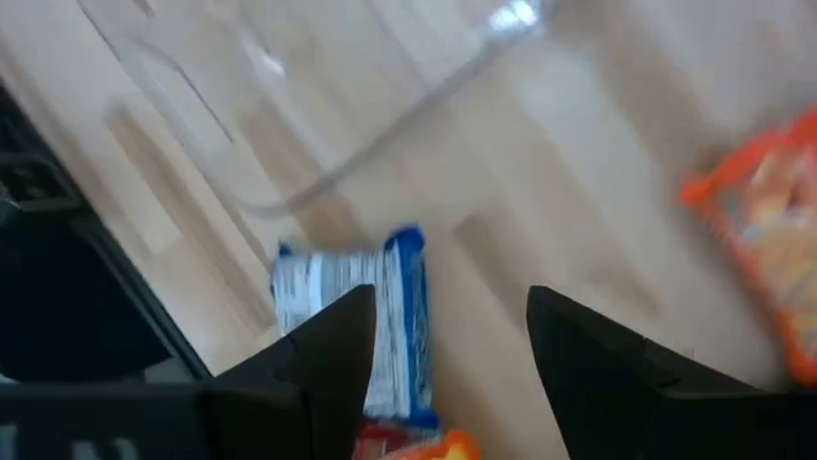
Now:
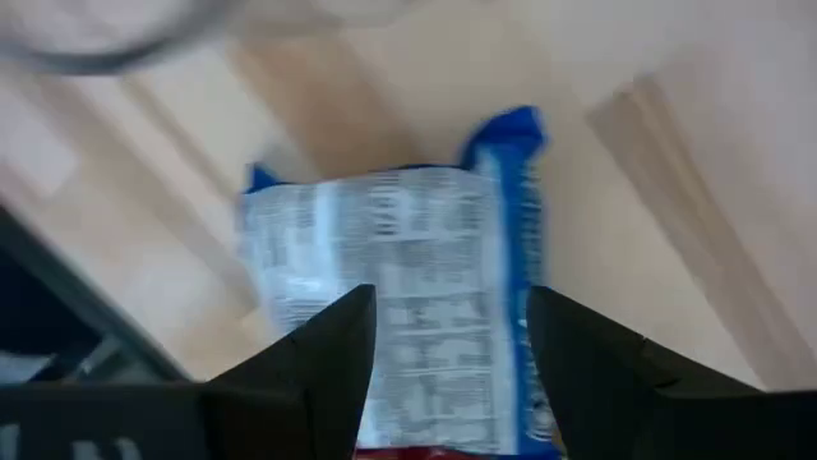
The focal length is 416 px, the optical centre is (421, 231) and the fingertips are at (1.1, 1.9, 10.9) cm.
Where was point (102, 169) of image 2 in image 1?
[198, 245]
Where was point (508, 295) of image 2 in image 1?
[407, 314]
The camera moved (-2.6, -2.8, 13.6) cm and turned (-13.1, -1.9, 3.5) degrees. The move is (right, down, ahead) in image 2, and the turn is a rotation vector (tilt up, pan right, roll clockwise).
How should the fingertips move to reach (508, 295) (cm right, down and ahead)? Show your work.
Same point in image 1: (407, 314)
Lens distortion: small
Without the rotation = (407, 314) rotated by (13.1, 1.9, -3.5) degrees = (423, 218)
Disparity in x = 423 - 508 = -85 px
Pixels from centre = 423 - 421 = 2 px
Depth = (focal length × move right - pixels from centre × move ahead) / disparity = (416 × (-2.6) - 2 × 13.6) / (-85) = (-1081.6 - 27.2) / (-85) = -1108.8 / (-85) = 13.0 cm
Right of the camera = (x - centre x) × depth / focal length = (508 - 421) × 13.0 / 416 = 2.7 cm
Down from the camera = (y - centre y) × depth / focal length = (295 - 231) × 13.0 / 416 = 2.0 cm
From the fingertips = (right, down, depth) - fingertips = (2.7, 2.0, 13.0) - (1.1, 1.9, 10.9) = (1.6, 0.1, 2.1) cm
Between the fingers? no
